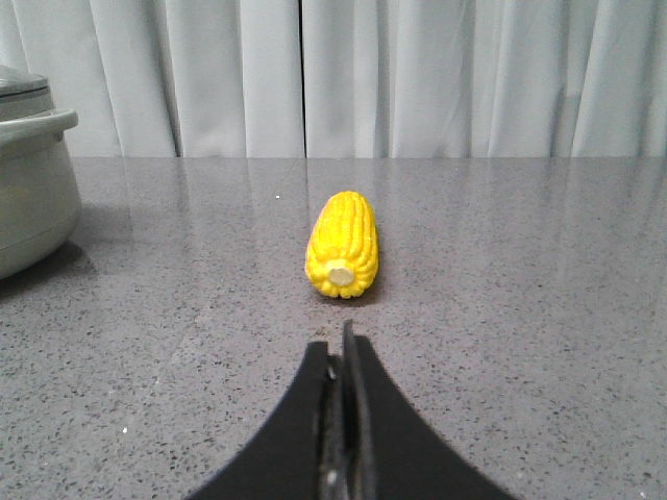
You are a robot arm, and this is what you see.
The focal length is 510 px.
(1) Is the pot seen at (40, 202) positioned less than 15 cm from the arm's fingertips?
Solution: no
(2) What about the yellow corn, within 10 cm of the jaw tips?
Solution: no
